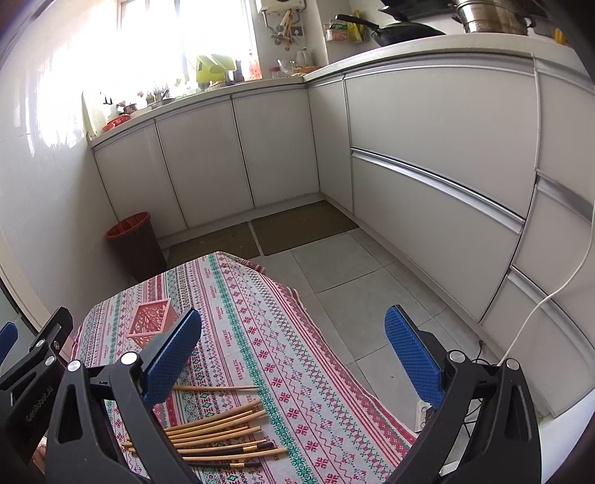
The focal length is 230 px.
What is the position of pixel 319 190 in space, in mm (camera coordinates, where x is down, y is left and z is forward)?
(-332, -151, 1334)

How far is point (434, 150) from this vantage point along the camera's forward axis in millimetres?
471

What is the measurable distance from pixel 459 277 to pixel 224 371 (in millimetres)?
613

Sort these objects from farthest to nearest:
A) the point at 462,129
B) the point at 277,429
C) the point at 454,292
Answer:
the point at 454,292 > the point at 462,129 > the point at 277,429

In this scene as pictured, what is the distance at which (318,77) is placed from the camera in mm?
831

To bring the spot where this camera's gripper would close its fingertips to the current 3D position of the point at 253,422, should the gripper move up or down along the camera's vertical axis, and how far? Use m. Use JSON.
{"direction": "down", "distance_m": 0.206}

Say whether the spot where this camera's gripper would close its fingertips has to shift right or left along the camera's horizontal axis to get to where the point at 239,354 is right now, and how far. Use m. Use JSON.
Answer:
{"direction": "left", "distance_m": 0.092}

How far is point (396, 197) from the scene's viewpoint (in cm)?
69.8

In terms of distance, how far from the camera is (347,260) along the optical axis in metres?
0.91

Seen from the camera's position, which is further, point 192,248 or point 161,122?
point 192,248

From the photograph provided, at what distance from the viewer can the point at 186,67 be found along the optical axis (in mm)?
1148

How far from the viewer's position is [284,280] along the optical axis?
0.87 m

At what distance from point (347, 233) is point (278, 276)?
1.304 ft

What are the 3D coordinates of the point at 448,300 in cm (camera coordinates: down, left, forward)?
(17.2, -49.1, 59.2)

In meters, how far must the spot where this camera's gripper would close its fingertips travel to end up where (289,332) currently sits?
0.27

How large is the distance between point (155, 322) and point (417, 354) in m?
0.41

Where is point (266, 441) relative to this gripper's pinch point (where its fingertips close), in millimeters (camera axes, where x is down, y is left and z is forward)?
(219, 37, 89)

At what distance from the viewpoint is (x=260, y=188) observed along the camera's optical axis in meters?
1.22

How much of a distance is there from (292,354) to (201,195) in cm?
102.1

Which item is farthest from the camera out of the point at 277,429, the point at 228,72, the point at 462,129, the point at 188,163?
the point at 228,72

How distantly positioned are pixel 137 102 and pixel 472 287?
2062 millimetres

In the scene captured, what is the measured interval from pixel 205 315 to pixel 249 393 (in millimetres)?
198

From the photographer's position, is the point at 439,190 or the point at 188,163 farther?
the point at 188,163

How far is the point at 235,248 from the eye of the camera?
110.3 centimetres

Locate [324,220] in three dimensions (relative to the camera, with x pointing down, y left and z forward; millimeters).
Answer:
(-136, -162, 1203)

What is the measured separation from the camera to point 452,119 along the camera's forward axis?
0.37 metres

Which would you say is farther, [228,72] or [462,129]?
[228,72]
